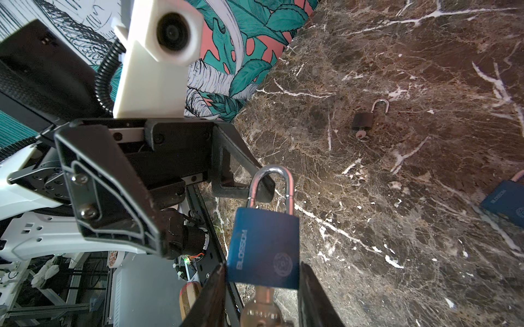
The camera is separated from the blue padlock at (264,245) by 9.1 centimeters.
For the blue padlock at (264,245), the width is 3.5 centimeters.
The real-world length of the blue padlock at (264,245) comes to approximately 6.3 centimeters.
